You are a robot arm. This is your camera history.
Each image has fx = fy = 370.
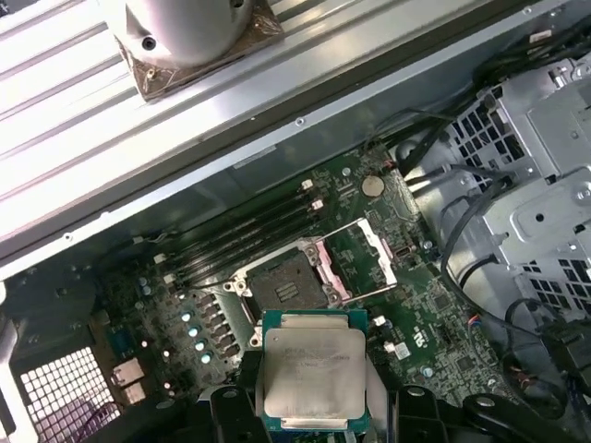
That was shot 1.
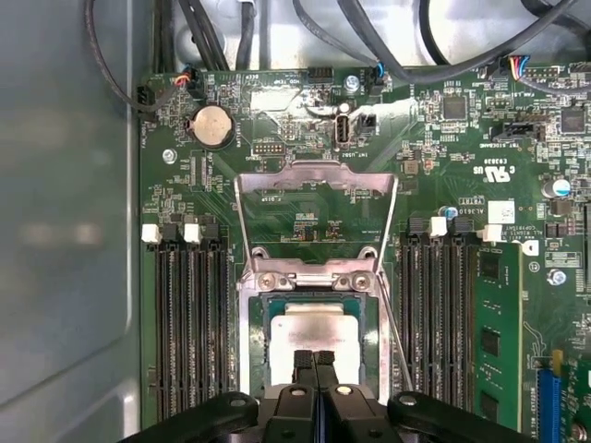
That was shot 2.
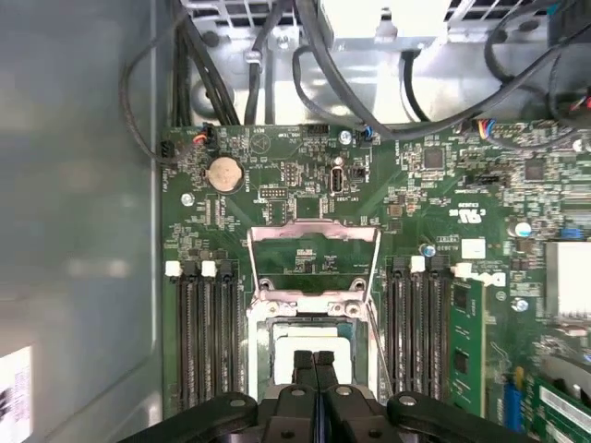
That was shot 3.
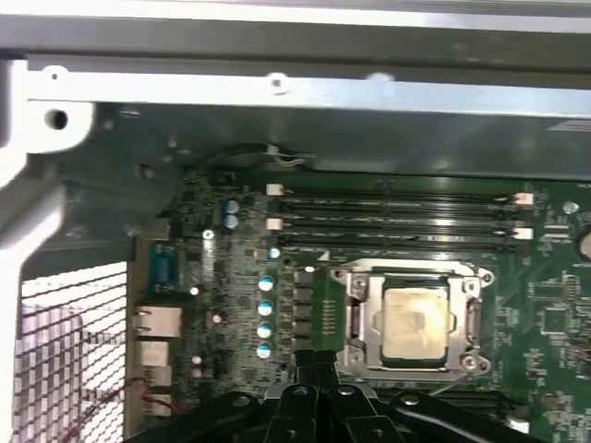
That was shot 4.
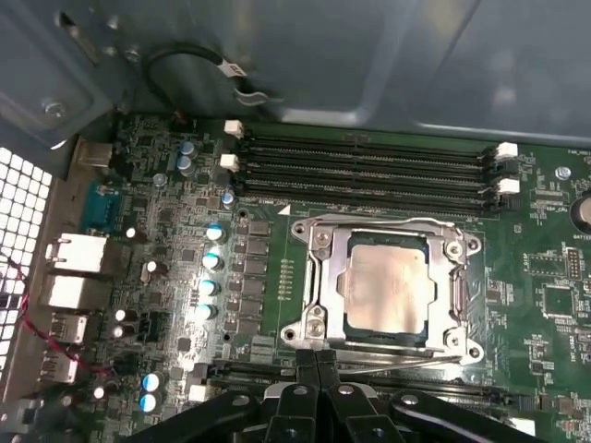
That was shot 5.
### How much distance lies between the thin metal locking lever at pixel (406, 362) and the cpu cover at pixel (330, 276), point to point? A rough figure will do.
Around 57 millimeters.

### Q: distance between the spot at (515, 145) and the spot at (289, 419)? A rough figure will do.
Around 179 millimeters.

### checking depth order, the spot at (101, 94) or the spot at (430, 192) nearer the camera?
The spot at (101, 94).

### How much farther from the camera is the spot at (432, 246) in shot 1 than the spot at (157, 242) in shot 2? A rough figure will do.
161 millimeters.

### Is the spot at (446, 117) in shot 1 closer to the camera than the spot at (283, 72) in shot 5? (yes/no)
No.

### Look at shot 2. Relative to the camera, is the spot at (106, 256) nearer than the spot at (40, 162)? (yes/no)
No.

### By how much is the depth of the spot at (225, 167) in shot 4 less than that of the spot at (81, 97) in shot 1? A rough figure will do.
158 millimeters.

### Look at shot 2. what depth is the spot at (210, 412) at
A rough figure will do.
Around 100 millimeters.

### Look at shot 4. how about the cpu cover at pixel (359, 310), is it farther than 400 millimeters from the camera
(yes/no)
No.

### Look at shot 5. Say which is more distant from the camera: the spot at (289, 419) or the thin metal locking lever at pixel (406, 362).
The thin metal locking lever at pixel (406, 362).

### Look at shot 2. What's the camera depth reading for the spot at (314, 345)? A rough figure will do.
Around 174 millimeters.

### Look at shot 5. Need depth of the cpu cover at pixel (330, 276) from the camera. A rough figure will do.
Around 189 millimeters.

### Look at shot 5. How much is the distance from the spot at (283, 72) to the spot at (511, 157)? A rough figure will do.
Around 127 millimeters.

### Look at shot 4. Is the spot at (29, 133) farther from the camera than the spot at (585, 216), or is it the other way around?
The spot at (585, 216).

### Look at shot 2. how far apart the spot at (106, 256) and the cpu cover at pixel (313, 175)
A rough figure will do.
Around 103 millimeters.

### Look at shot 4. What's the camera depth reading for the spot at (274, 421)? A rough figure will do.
Around 94 millimeters.

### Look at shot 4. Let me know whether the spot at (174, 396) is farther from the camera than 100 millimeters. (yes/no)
Yes.

